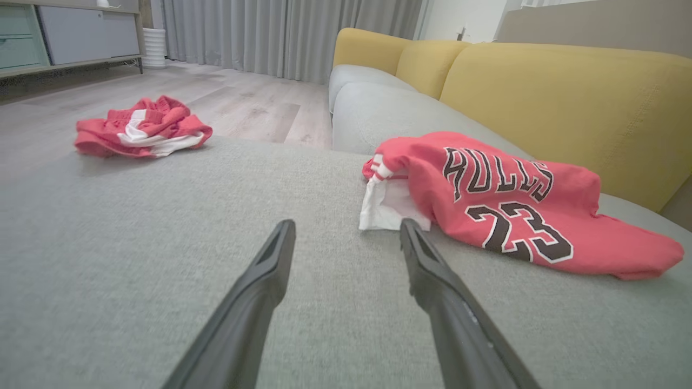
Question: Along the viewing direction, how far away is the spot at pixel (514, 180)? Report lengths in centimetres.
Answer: I'd estimate 27.7 cm.

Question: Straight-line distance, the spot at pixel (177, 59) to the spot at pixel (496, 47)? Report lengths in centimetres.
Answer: ~369.7 cm

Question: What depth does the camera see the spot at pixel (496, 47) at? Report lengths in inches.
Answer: Estimated at 45.6 in.

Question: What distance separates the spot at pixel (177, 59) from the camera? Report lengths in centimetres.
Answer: 325.8 cm.

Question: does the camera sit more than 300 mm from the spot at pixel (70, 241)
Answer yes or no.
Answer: No

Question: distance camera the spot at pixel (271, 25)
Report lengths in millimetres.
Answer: Somewhere near 3141 mm.

